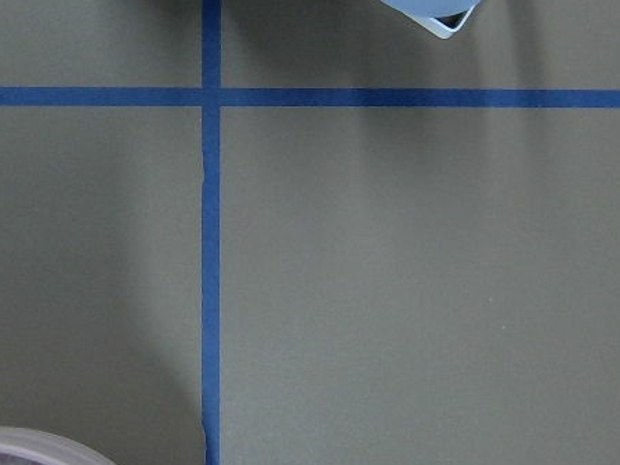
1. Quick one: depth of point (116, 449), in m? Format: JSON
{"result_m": 0.347}
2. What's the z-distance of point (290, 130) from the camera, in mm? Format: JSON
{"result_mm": 350}
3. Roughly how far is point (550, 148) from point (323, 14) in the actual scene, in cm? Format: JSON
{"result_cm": 14.6}
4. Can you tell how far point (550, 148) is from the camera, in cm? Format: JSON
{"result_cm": 36.7}
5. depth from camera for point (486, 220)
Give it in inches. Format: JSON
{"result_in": 14.4}
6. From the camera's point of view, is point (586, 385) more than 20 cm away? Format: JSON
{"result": true}
